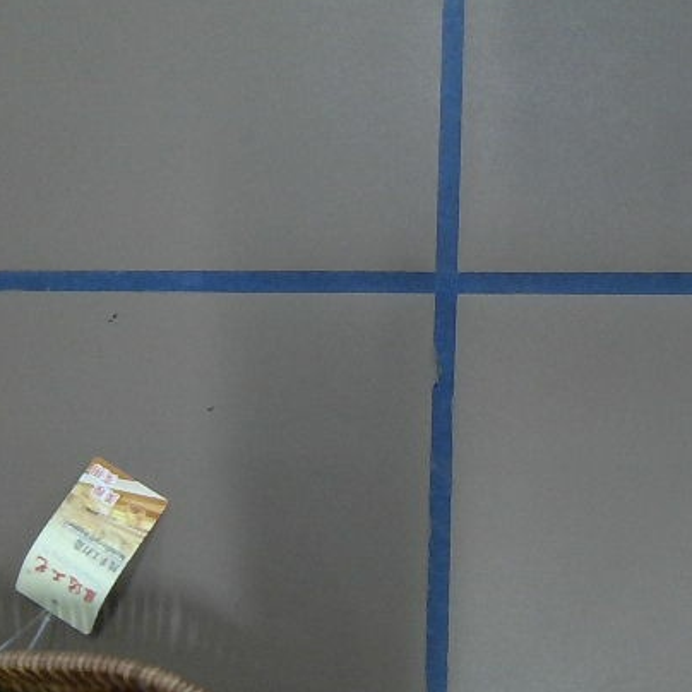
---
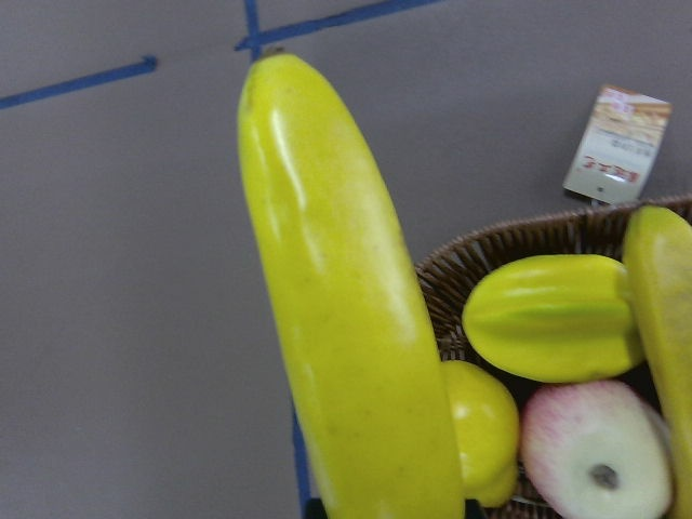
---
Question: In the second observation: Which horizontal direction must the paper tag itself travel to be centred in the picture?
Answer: Left

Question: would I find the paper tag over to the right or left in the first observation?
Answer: Left

